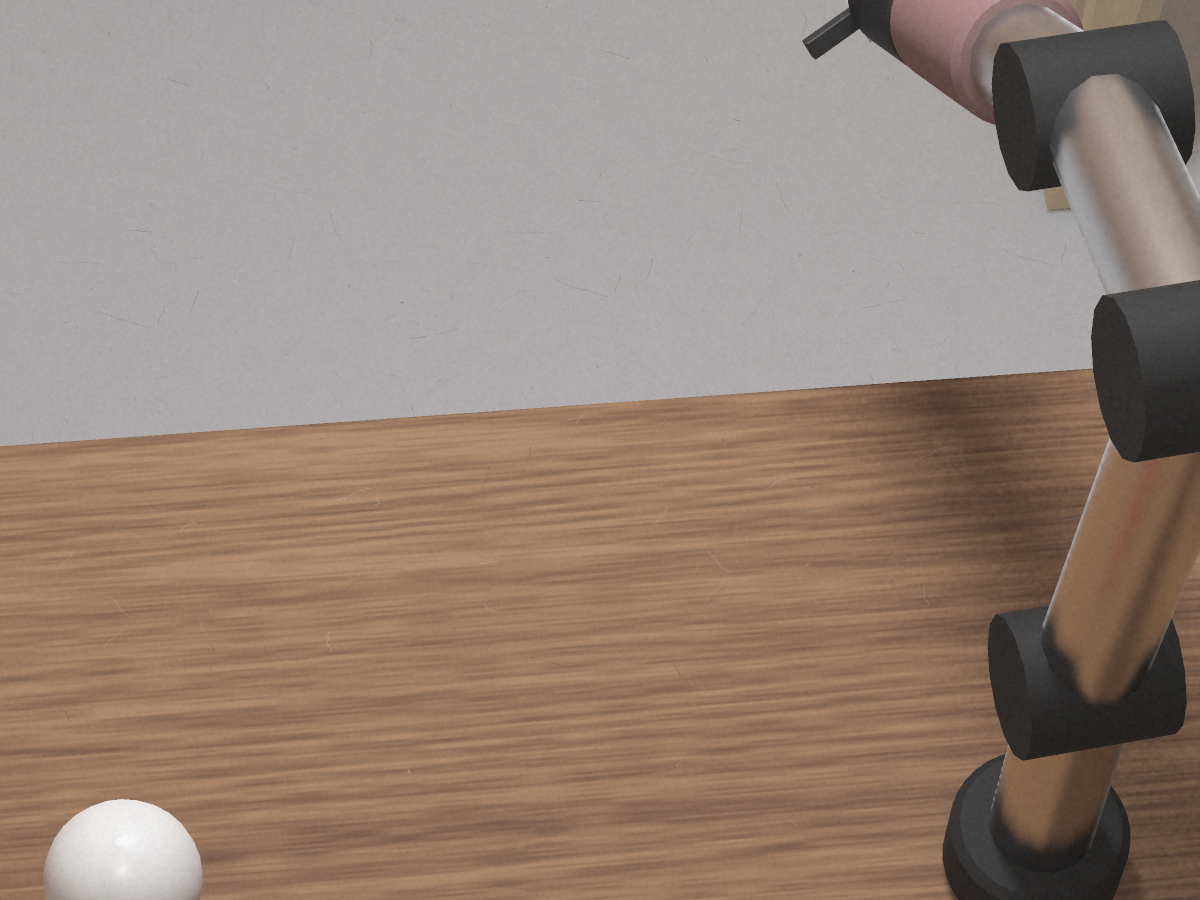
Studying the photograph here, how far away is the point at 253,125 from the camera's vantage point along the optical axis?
10.314 ft

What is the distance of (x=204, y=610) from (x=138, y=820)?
0.509 feet

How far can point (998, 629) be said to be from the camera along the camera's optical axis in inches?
66.90

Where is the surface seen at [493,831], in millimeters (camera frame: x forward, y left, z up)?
(1836, 46, -166)

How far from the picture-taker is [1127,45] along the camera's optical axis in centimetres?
164.5

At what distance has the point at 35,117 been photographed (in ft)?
10.294

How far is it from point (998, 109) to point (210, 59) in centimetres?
157.0

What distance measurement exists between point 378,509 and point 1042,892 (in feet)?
1.164

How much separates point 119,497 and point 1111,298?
0.604 meters

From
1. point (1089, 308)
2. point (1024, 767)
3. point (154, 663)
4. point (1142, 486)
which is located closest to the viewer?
point (1142, 486)

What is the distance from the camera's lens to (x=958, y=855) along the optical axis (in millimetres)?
1805

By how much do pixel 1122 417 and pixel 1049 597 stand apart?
1.455 feet

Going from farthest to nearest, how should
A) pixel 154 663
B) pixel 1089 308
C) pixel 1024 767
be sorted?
pixel 1089 308, pixel 154 663, pixel 1024 767

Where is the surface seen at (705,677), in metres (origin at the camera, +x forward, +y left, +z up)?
(1.883, -0.047, -0.101)

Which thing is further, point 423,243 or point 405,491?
point 423,243

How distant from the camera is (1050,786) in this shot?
173.7 cm

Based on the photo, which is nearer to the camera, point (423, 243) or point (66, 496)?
point (66, 496)

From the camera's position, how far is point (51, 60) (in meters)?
3.167

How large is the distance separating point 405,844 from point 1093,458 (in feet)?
1.236

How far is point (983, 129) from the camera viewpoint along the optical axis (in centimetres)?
317.6

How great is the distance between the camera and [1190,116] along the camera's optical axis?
1643 mm

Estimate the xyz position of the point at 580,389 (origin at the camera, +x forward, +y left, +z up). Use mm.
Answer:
(3030, 14, 43)
